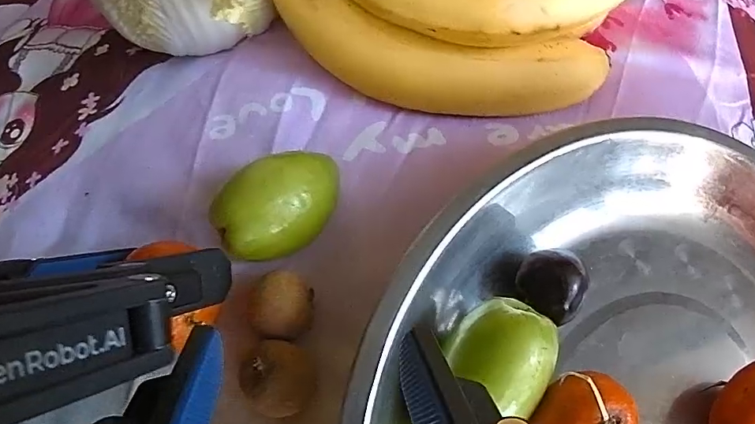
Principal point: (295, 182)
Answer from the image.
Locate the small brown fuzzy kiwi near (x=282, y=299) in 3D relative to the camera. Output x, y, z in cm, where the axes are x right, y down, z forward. (-0.8, 3.0, 16.1)
